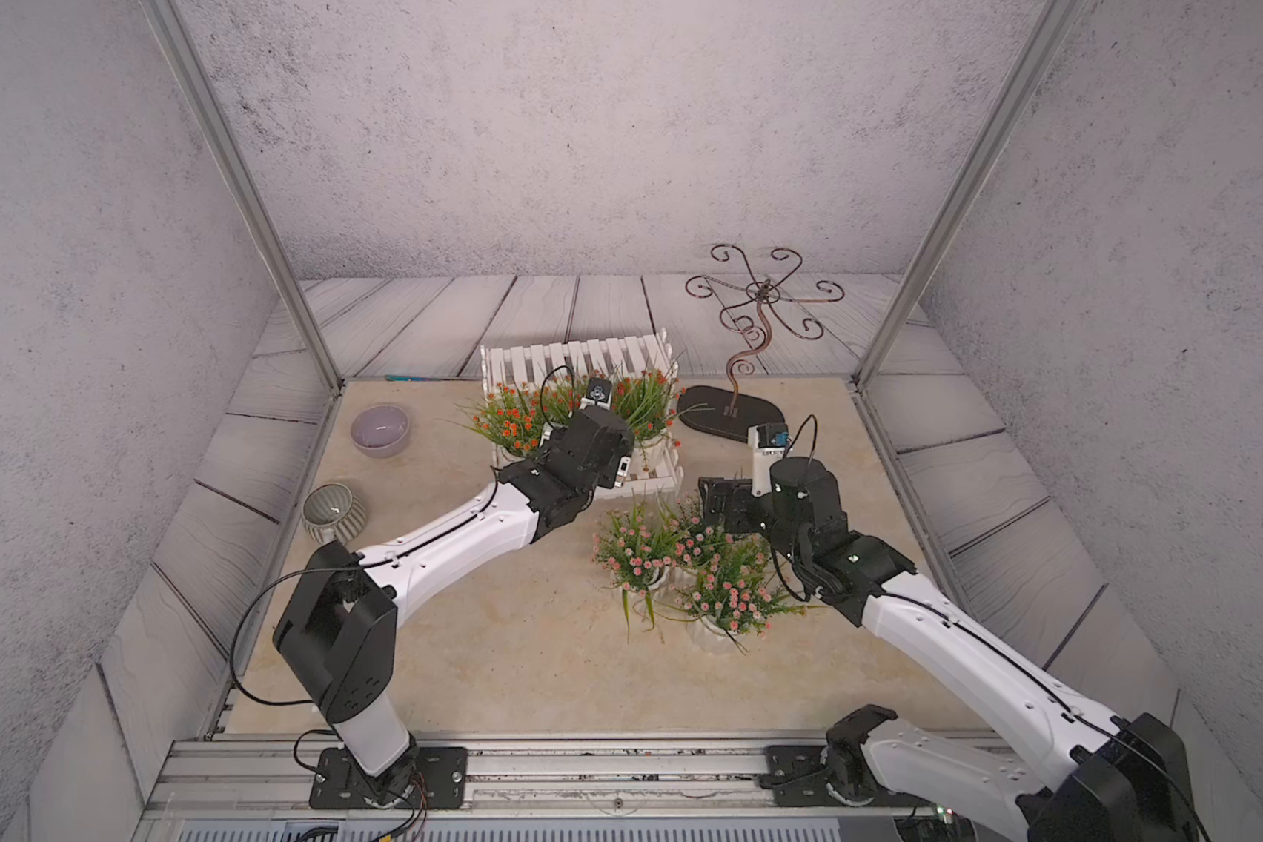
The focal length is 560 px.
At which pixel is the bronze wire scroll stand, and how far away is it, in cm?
(764, 294), 92.3 cm
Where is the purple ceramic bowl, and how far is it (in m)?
(377, 430), 1.103 m
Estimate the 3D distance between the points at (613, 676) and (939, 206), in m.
0.952
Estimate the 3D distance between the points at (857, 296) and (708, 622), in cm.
72.7
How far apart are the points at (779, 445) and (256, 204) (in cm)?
91.1
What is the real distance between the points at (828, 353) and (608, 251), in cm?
55.5
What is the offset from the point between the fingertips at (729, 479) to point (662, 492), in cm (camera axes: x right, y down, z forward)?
-9.4, 2.2, 2.6
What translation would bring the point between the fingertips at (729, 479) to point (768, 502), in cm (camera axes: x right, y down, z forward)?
1.2, 1.5, -12.5
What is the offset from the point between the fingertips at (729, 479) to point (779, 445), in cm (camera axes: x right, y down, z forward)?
2.5, -5.6, -12.6
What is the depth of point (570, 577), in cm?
94.3
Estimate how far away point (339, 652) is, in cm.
44.4
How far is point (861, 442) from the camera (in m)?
1.126
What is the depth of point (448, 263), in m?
1.057
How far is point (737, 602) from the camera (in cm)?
74.9
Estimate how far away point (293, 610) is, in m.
0.479
